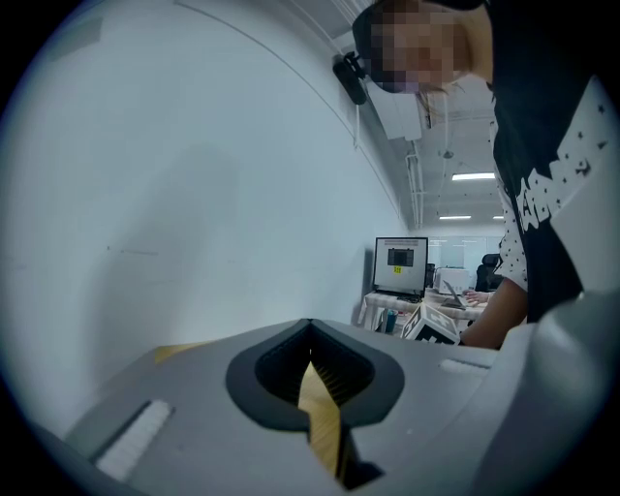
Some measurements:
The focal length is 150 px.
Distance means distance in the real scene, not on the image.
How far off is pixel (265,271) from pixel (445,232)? 6.41 m.
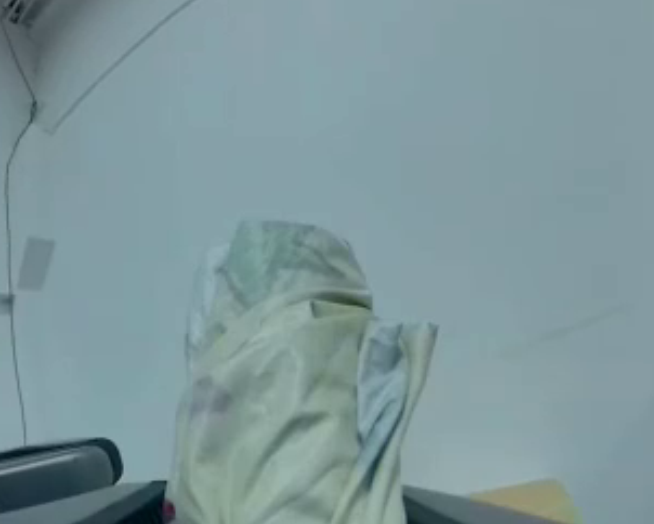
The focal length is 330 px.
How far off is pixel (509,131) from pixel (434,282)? 0.31 m.
